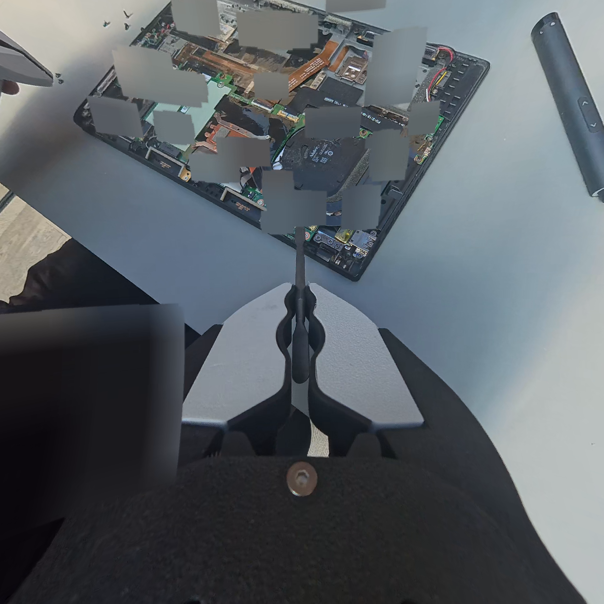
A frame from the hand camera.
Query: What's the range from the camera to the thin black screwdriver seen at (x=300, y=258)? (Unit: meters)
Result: It's 0.141 meters away.
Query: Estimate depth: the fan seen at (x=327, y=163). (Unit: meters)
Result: Maybe 0.204 meters.
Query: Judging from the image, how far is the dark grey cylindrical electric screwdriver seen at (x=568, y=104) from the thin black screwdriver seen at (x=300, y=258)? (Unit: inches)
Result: Roughly 9.4 inches in a straight line.
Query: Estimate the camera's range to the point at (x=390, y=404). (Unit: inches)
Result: That's 2.7 inches.
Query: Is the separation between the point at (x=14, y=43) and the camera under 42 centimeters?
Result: yes
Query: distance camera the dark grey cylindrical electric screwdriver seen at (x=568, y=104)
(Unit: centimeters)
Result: Its depth is about 18.8 centimeters.
